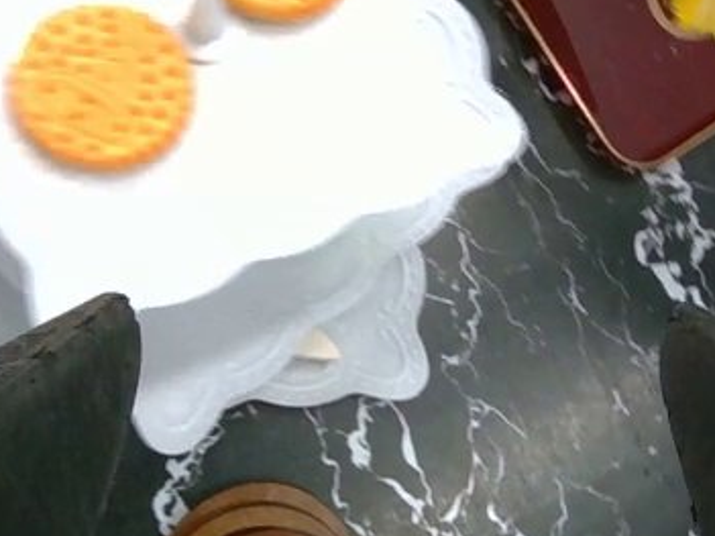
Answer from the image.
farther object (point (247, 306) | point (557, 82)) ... Point (557, 82).
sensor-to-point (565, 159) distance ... 54.4 cm.
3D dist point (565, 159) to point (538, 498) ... 20.5 cm.
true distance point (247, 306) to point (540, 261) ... 23.5 cm.
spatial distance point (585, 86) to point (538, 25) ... 4.9 cm.
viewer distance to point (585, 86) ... 54.9 cm.
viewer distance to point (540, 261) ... 53.4 cm.
